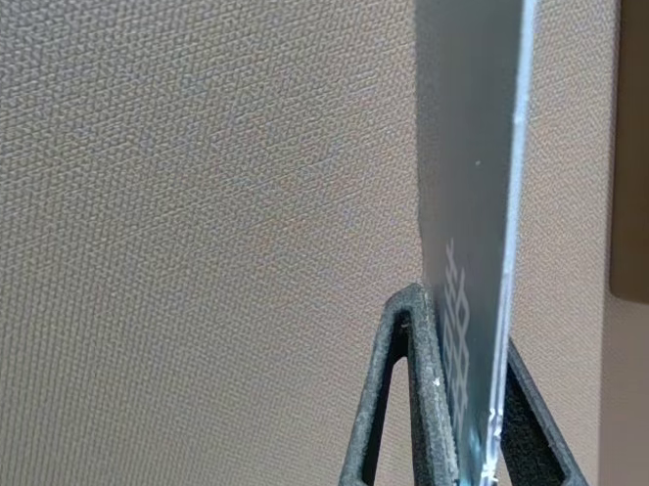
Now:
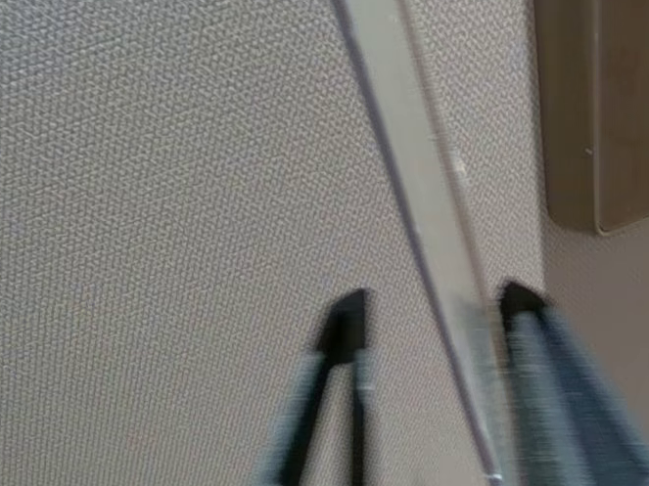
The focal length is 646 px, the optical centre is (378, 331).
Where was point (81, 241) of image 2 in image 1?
[290, 341]
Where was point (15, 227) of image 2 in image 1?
[246, 334]
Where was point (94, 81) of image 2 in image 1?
[326, 220]
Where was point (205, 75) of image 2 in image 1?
[399, 210]
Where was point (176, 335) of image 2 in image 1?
[341, 410]
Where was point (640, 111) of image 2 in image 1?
out of view
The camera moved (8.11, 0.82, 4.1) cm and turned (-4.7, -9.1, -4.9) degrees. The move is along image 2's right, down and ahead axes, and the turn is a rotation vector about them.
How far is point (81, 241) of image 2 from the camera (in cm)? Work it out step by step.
Match in image 1: (290, 341)
Lens distortion: small
Corrected for the turn = (290, 341) rotated by (4.7, 9.1, 4.9) degrees = (395, 285)
Shift in x = 395 - 81 = 314 px
Pixels from centre = 395 - 378 = 17 px
Depth = (focal length * move right - pixels from centre * move ahead) / shift = (646 * 8.11 - 17 * 4.1) / 314 = (5239.06 - 69.7) / 314 = 5169.36 / 314 = 16.5 cm
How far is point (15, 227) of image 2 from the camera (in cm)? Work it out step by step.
Match in image 1: (246, 334)
Lens distortion: small
Corrected for the turn = (246, 334) rotated by (4.7, 9.1, 4.9) degrees = (353, 275)
Shift in x = 353 - 15 = 338 px
Pixels from centre = 353 - 378 = -25 px
Depth = (focal length * move right - pixels from centre * move ahead) / shift = (646 * 8.11 - (-25) * 4.1) / 338 = (5239.06 - (-102.5)) / 338 = 5341.56 / 338 = 15.8 cm
